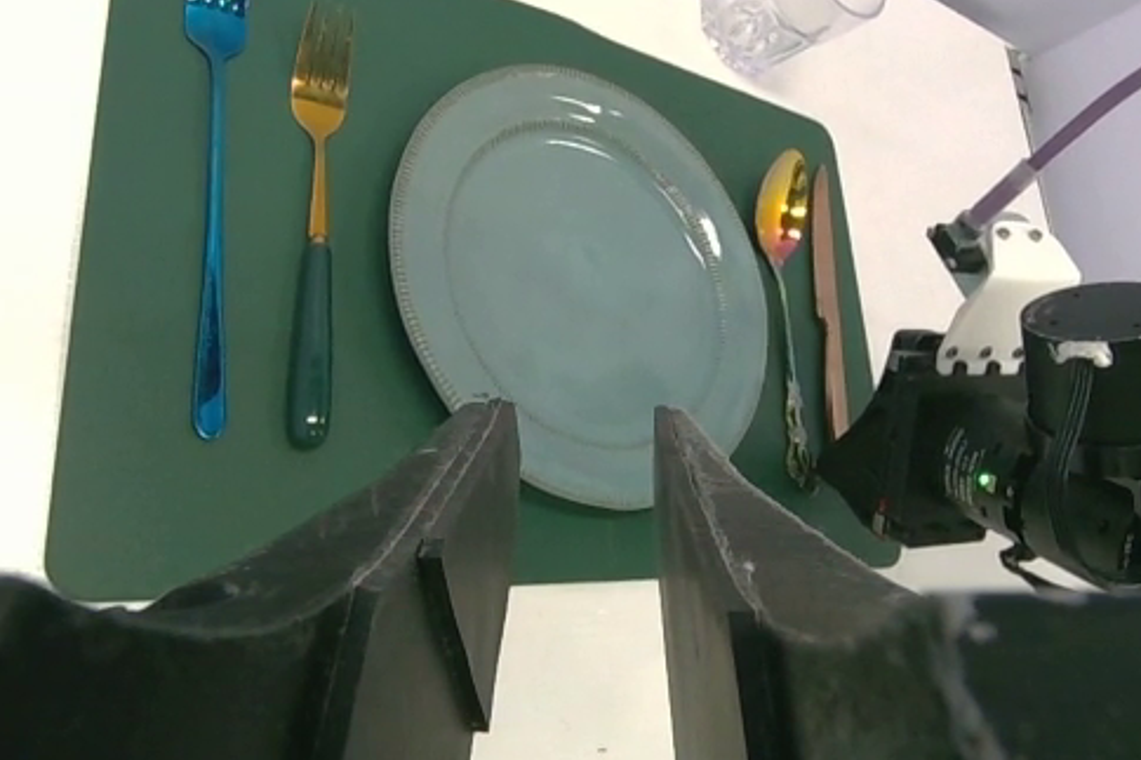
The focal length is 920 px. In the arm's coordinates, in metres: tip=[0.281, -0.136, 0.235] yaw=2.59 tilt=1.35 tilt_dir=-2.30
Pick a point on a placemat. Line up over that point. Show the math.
Placemat: pixel (161, 507)
Where the gripper would land: (195, 564)
Error right in the image ≈ -0.015 m
Error up in the image ≈ 0.018 m
Image right, in the arm's axes = (cos(yaw), sin(yaw)) = (cos(2.59), sin(2.59)) = (-0.852, 0.524)
Image up, in the arm's axes = (-sin(yaw), cos(yaw)) = (-0.524, -0.852)
Move = error right × image right + error up × image up = -0.015 × (-0.852, 0.524) + 0.018 × (-0.524, -0.852) = (0.003, -0.023) m
Goal = tip + move = (0.281, -0.136) + (0.003, -0.023) = (0.284, -0.159) m
Length of the move = √(0.003² + (-0.023)²) = 0.023 m
Lined up already (within 0.02 m)? 0.023 ≥ 0.02, so no
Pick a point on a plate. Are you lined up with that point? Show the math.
Plate: pixel (575, 262)
Where the gripper would land: (195, 564)
Error right in the image ≈ 0.150 m
Error up in the image ≈ 0.158 m
Image right, in the arm's axes = (cos(yaw), sin(yaw)) = (cos(2.59), sin(2.59)) = (-0.852, 0.524)
Image up, in the arm's axes = (-sin(yaw), cos(yaw)) = (-0.524, -0.852)
Move = error right × image right + error up × image up = 0.150 × (-0.852, 0.524) + 0.158 × (-0.524, -0.852) = (-0.211, -0.056) m
Goal = tip + move = (0.281, -0.136) + (-0.211, -0.056) = (0.070, -0.192) m
Length of the move = √((-0.211)² + (-0.056)²) = 0.218 m
Lined up (within 0.02 m)? 0.218 ≥ 0.02, so no
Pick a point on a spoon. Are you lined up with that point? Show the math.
Spoon: pixel (782, 191)
Where the gripper would land: (195, 564)
Error right in the image ≈ 0.289 m
Error up in the image ≈ 0.242 m
Image right, in the arm's axes = (cos(yaw), sin(yaw)) = (cos(2.59), sin(2.59)) = (-0.852, 0.524)
Image up, in the arm's axes = (-sin(yaw), cos(yaw)) = (-0.524, -0.852)
Move = error right × image right + error up × image up = 0.289 × (-0.852, 0.524) + 0.242 × (-0.524, -0.852) = (-0.373, -0.055) m
Goal = tip + move = (0.281, -0.136) + (-0.373, -0.055) = (-0.092, -0.191) m
Length of the move = √((-0.373)² + (-0.055)²) = 0.377 m
Lined up (within 0.02 m)? 0.377 ≥ 0.02, so no
